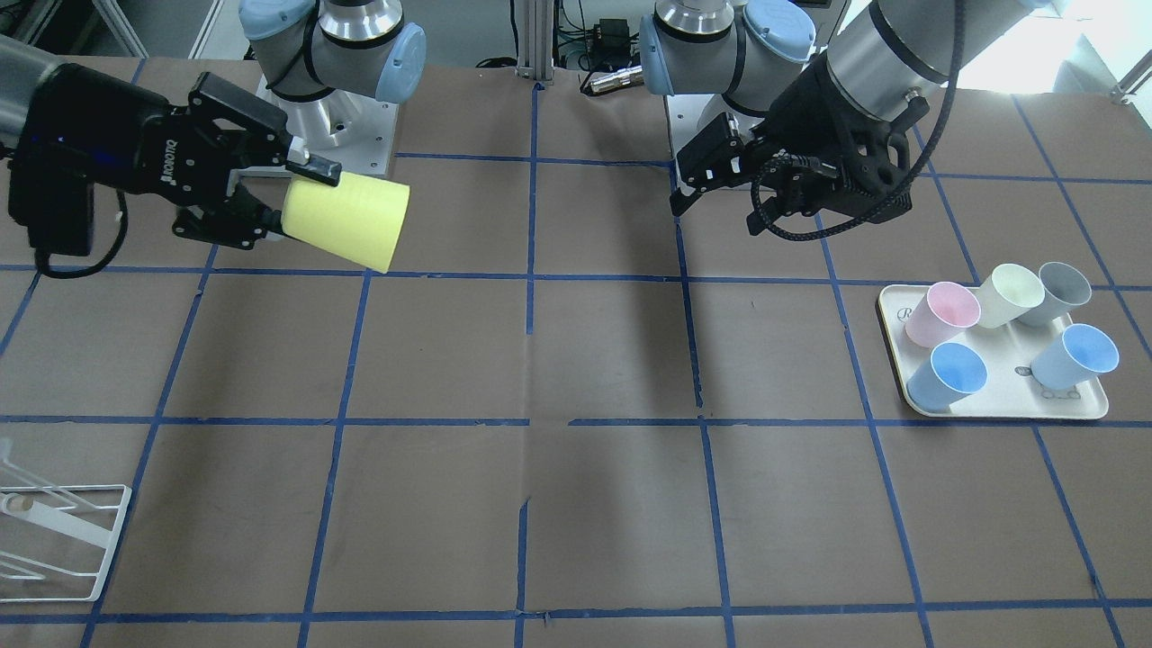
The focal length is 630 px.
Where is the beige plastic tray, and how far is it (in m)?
(948, 361), 0.873 m
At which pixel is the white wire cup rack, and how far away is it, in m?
(46, 517), 0.647 m
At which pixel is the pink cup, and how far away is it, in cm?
(945, 308), 92.2 cm
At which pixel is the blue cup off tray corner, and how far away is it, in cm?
(953, 372), 87.5 cm
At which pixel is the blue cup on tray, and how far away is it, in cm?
(1075, 357), 88.0 cm
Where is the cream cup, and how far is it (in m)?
(1011, 290), 0.939 m
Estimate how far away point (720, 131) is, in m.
0.480
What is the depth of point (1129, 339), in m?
0.957
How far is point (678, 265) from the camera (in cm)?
99.3
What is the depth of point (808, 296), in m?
0.979
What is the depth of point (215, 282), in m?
0.941
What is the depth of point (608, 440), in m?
0.842
